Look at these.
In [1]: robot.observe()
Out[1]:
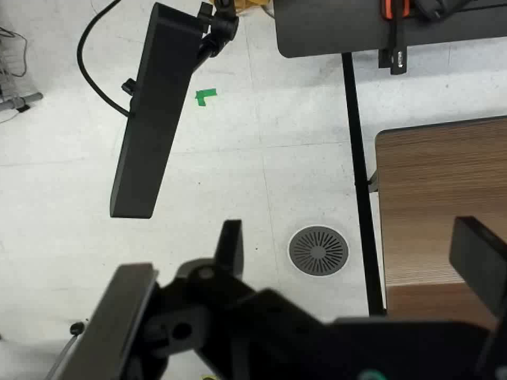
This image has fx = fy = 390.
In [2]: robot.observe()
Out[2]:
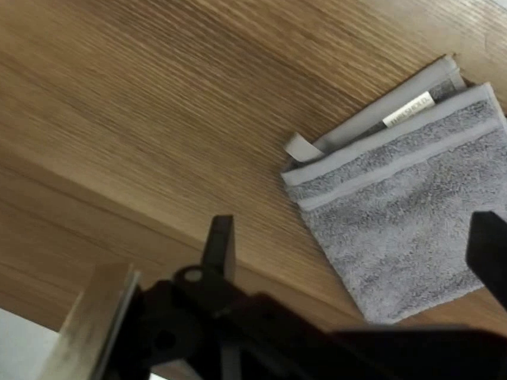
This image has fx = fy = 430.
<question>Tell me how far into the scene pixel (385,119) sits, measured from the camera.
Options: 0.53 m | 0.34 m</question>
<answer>0.34 m</answer>
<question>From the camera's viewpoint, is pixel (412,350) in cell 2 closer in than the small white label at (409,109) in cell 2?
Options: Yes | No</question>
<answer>Yes</answer>
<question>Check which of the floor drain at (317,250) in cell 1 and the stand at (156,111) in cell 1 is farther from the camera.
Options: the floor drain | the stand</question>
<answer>the floor drain</answer>
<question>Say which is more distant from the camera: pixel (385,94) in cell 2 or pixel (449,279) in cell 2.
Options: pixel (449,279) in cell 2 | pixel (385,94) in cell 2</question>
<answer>pixel (449,279) in cell 2</answer>
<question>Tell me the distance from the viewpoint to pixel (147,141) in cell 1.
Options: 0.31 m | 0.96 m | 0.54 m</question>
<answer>0.31 m</answer>
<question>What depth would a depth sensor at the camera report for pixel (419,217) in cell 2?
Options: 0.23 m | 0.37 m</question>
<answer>0.37 m</answer>
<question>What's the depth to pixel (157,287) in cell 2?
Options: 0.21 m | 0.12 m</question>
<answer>0.12 m</answer>
